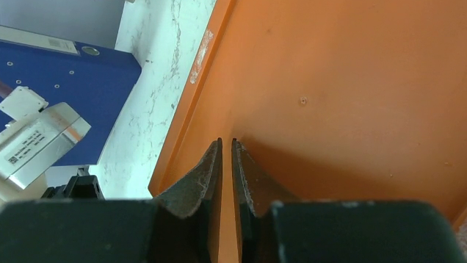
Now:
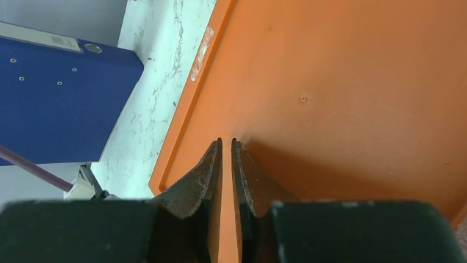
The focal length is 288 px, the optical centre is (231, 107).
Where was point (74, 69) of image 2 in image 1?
[71, 72]
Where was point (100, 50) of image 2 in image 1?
[97, 52]
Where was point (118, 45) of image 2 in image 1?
[115, 48]
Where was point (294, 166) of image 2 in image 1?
[295, 167]
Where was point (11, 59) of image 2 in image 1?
[7, 63]
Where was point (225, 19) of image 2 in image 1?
[224, 21]
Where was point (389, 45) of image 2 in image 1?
[388, 47]
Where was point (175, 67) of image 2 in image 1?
[173, 69]
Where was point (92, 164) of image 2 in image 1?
[90, 167]
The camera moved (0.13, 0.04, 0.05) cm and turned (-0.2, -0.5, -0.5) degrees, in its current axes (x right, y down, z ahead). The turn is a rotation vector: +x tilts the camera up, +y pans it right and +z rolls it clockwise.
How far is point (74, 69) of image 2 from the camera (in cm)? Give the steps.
Match in image 1: (71, 72)
Lens distortion: small
Corrected for the turn = (71, 72) rotated by (0.2, 0.5, 0.5) degrees = (75, 70)
Parallax in x = 75 − 74 = 1 px, too small to triangulate
Estimated depth ≈ 47.9 cm
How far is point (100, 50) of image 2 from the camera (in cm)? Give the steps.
Match in image 1: (97, 52)
Lens distortion: small
Corrected for the turn = (97, 52) rotated by (0.2, 0.5, 0.5) degrees = (100, 50)
Parallax in x = 100 − 100 = 0 px, too small to triangulate
Estimated depth ≈ 52.1 cm
